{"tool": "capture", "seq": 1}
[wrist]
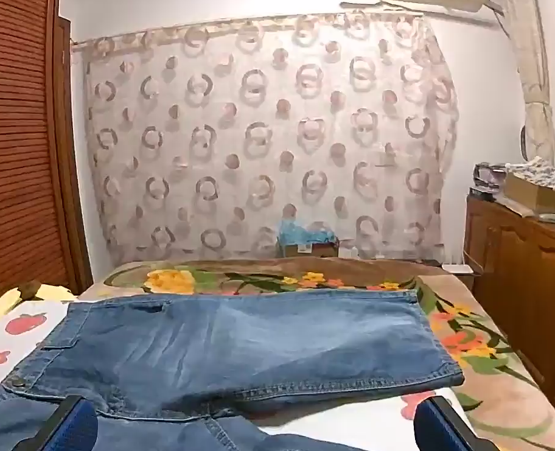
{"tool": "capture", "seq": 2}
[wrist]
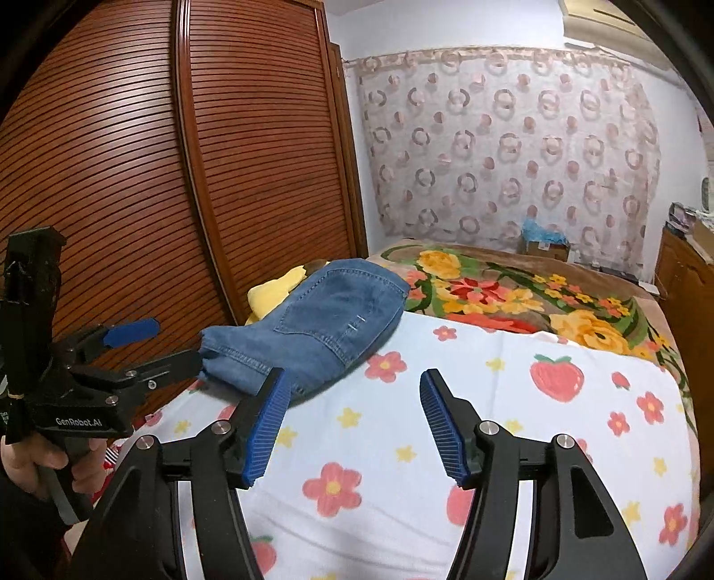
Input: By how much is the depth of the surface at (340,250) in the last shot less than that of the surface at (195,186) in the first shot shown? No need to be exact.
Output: 1.0 metres
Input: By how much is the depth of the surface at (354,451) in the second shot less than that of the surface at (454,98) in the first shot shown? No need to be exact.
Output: 1.8 metres
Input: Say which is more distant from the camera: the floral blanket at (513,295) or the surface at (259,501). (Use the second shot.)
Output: the floral blanket at (513,295)
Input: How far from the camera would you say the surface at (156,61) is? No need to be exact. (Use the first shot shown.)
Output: 2.2 metres
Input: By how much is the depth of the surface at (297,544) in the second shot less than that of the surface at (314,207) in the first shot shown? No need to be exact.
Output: 2.1 metres
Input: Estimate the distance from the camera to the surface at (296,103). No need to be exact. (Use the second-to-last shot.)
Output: 2.2 metres
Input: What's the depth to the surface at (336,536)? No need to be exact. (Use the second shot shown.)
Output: 0.2 metres
